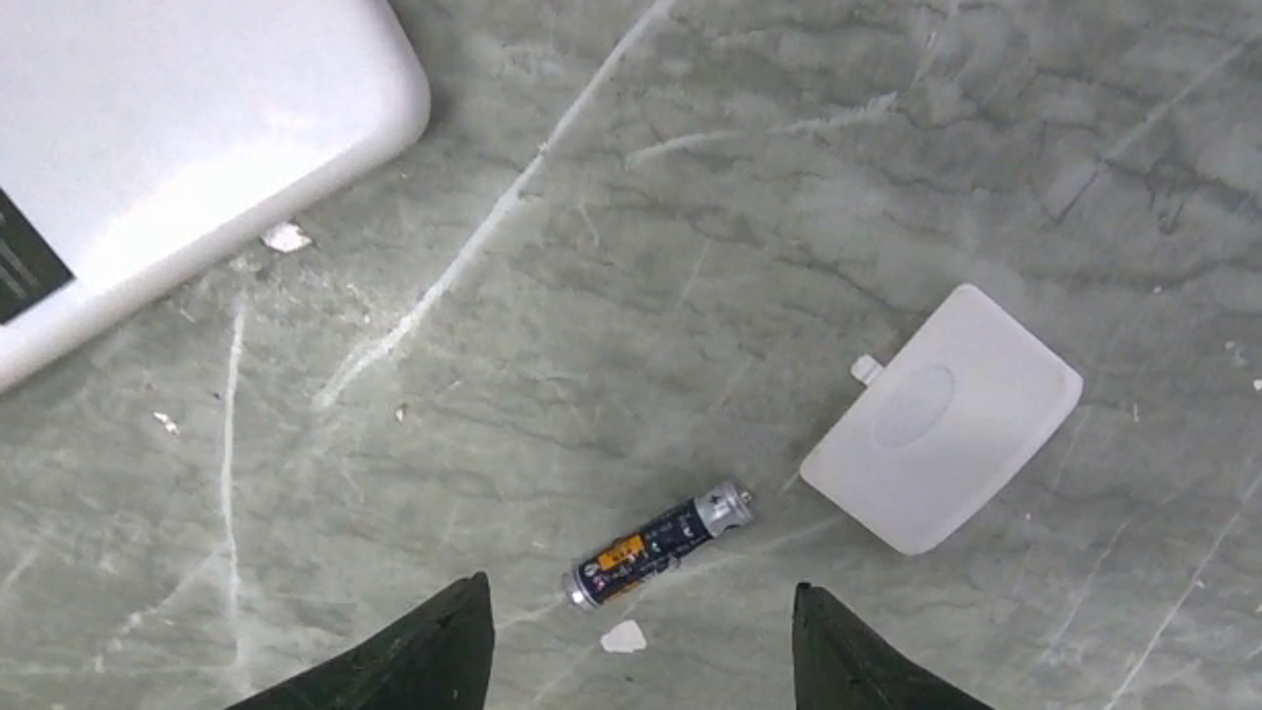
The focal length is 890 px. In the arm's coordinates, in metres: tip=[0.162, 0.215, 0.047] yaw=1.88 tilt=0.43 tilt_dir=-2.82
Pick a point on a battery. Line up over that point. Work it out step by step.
Battery: pixel (647, 553)
Spot straight below the gripper: (647, 498)
Offset right in the picture: about 0.000 m
Offset up in the picture: about -0.009 m
Picture right, in the arm's axes = (cos(yaw), sin(yaw)) = (cos(1.88), sin(1.88)) = (-0.304, 0.953)
Picture up, in the arm's axes = (-sin(yaw), cos(yaw)) = (-0.953, -0.304)
Move = offset right * picture right + offset up * picture up = 0.000 * (-0.304, 0.953) + (-0.009) * (-0.953, -0.304) = (0.009, 0.003) m
Goal = tip + move = (0.162, 0.215) + (0.009, 0.003) = (0.171, 0.218) m
Distance to move = sqrt(0.009^2 + 0.003^2) = 0.009 m
Already lined up (within 0.02 m)? 0.009 < 0.02, so yes
